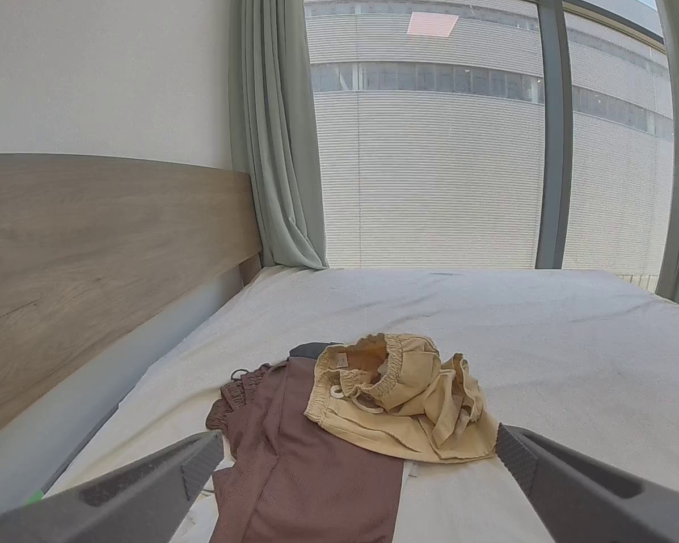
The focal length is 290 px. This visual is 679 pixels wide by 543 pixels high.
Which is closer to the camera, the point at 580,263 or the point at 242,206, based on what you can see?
the point at 242,206

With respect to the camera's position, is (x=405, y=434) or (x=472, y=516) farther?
(x=405, y=434)

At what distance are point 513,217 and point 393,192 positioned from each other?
2.342 ft

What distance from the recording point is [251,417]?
1.326 ft

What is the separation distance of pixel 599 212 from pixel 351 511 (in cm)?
194.7

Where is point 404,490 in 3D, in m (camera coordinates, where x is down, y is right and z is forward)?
(0.292, 0.084, 0.325)

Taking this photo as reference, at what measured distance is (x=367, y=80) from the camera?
1365 mm

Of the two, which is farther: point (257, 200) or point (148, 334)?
point (257, 200)

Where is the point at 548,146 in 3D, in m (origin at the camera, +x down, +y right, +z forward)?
(-0.718, 1.160, 1.346)

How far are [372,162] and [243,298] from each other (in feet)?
3.069

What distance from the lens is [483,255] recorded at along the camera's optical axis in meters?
1.560

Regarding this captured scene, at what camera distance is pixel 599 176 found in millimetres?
1287

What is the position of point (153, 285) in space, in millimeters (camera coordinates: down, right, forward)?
(32, -472, 674)

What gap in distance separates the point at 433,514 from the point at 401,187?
1.430 meters

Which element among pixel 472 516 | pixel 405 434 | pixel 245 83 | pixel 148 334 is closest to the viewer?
pixel 472 516

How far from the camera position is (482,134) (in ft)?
4.593

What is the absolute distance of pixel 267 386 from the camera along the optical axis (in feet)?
1.524

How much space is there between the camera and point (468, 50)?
128.9cm

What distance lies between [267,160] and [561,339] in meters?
1.317

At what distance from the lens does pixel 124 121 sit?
61.3cm

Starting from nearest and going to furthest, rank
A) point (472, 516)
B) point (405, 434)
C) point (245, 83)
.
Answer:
point (472, 516), point (405, 434), point (245, 83)

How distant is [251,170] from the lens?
51.95 inches

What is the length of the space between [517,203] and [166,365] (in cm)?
176.2
